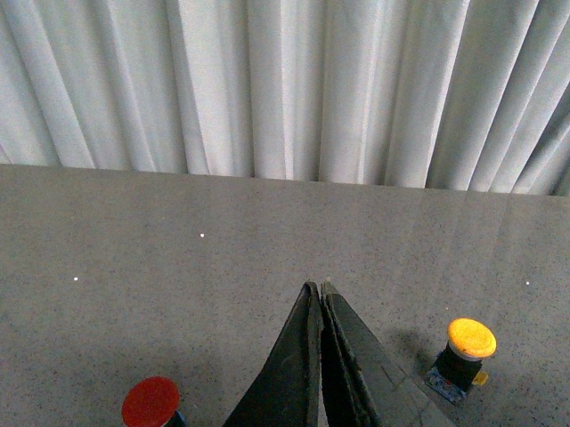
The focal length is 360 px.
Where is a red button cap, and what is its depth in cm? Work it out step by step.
Location: (149, 401)
Edge pixels: (124, 401), (178, 401)
Apparent span = 178 − 124 = 54 px
Actual span ≈ 3.5 cm
Depth = focal length × actual span ÷ apparent span = 360 × 3.5 ÷ 54 = 23.3 cm
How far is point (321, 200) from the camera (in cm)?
64.5
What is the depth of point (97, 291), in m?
0.43
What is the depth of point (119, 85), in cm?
61.8
